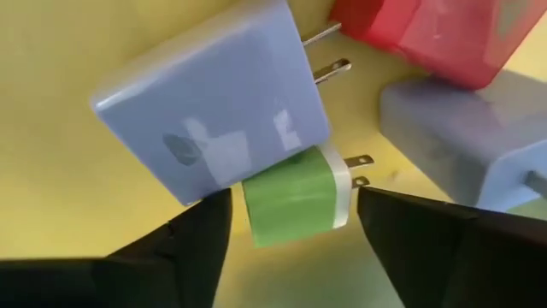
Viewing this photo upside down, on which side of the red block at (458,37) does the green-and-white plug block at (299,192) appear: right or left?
right
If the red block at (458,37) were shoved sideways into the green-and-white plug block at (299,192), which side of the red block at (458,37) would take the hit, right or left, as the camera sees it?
left
